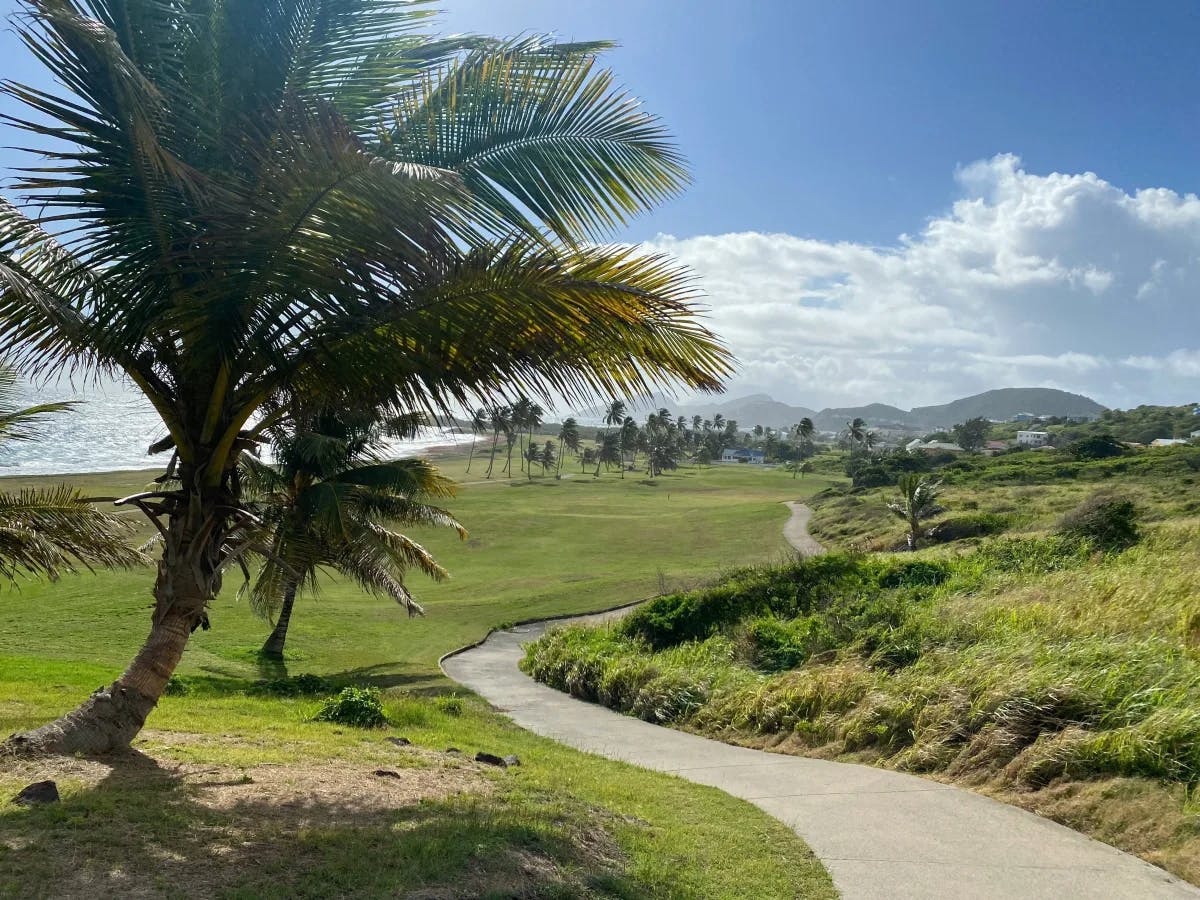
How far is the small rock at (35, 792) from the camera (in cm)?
475.4
